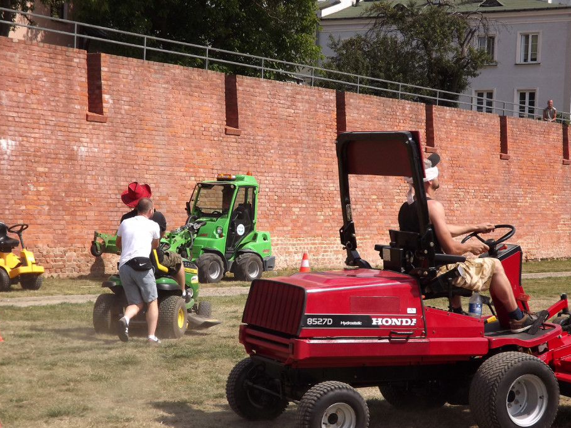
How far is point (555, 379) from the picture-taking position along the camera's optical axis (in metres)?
5.43

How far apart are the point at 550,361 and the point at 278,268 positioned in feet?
42.4

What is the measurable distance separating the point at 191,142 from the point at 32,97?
3831 millimetres

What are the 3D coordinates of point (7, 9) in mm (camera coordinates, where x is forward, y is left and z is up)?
(13850, 5200, 3830)

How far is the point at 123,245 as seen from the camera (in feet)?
27.2

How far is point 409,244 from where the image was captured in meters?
5.49

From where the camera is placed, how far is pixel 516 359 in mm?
5314

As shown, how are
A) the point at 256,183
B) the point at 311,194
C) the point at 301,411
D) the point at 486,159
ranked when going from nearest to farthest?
the point at 301,411 < the point at 256,183 < the point at 311,194 < the point at 486,159

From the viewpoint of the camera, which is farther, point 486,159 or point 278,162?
point 486,159

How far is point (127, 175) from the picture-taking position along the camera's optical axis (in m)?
15.7

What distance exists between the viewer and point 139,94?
15.9 meters

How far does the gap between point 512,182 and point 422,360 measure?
69.2ft

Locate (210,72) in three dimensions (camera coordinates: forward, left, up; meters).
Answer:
(17.35, 1.75, 3.32)

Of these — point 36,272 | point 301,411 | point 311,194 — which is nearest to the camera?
point 301,411

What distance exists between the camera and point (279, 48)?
2855 centimetres

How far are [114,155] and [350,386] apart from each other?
11.4 m

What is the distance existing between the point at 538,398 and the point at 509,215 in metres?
20.4

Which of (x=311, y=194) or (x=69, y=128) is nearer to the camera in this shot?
(x=69, y=128)

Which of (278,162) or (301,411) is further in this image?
(278,162)

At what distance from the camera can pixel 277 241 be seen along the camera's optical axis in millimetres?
18672

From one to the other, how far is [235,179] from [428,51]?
2185cm

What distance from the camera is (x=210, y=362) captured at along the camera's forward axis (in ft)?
25.0

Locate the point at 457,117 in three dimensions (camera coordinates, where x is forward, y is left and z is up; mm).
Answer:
(23493, -5472, 3066)
